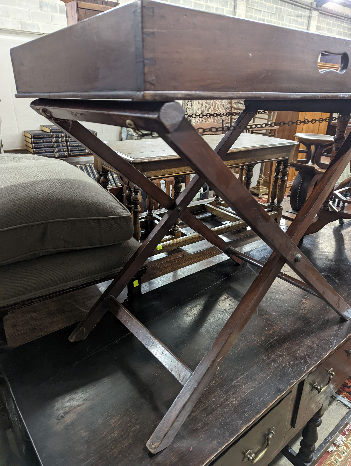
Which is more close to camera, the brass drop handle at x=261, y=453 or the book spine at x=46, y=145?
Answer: the brass drop handle
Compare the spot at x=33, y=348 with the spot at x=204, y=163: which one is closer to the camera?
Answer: the spot at x=204, y=163
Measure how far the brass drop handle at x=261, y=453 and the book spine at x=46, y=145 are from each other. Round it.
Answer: 180cm
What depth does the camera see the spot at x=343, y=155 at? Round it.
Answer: 88cm
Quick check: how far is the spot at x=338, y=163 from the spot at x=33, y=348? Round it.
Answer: 83cm
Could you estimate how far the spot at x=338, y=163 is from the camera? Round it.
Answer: 89cm
